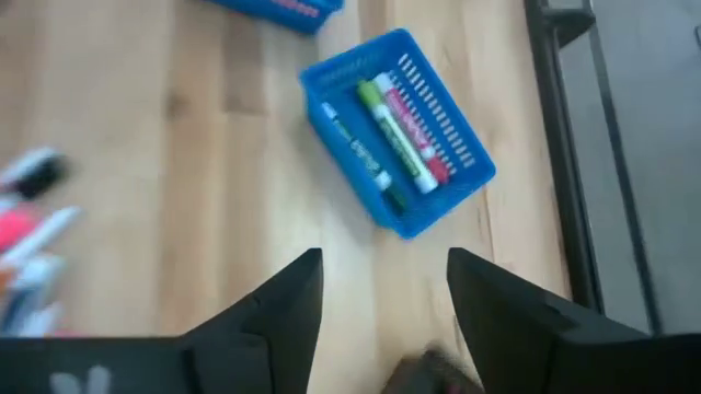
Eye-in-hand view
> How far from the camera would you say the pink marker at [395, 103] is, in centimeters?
33.7 centimetres
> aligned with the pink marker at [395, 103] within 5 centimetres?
yes
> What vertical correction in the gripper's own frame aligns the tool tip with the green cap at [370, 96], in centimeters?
2.8 centimetres up
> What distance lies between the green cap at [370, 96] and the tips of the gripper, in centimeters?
25.6 centimetres
